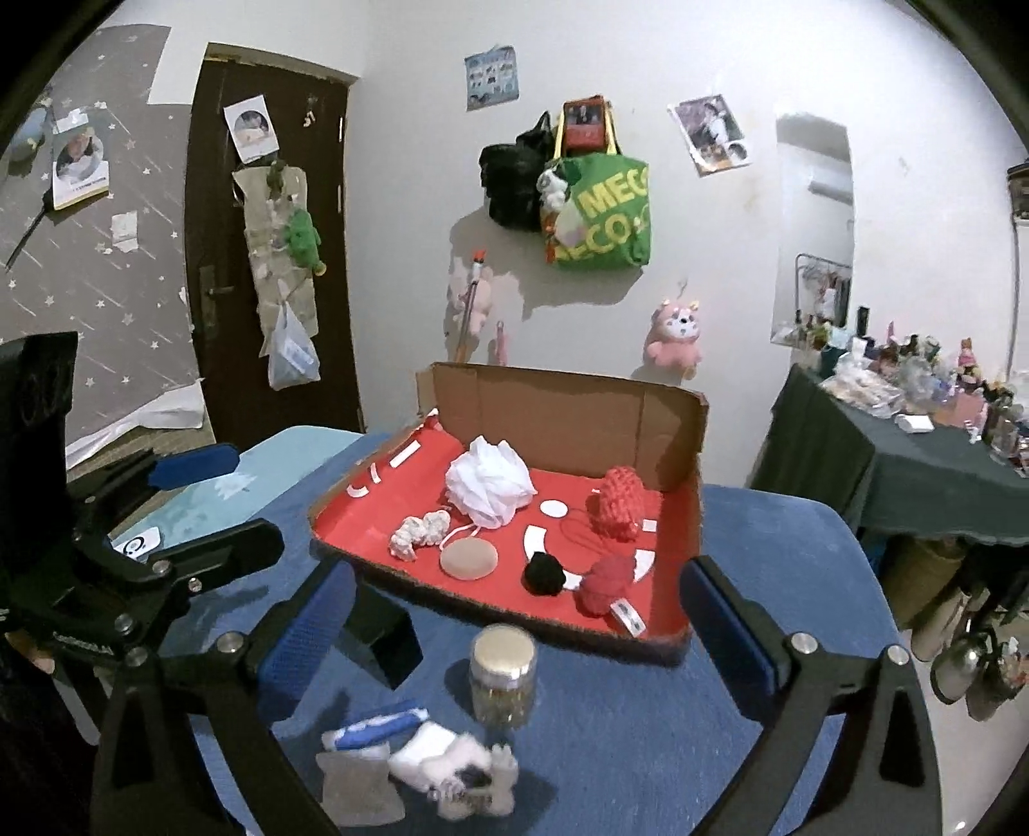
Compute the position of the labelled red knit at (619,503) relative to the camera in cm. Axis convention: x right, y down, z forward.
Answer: [10.6, 5.8, 38.9]
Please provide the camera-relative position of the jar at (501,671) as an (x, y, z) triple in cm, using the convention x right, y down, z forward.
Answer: [-0.8, 12.4, 19.3]
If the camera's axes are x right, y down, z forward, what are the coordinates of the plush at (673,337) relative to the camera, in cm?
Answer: [49.4, -34.0, 113.3]
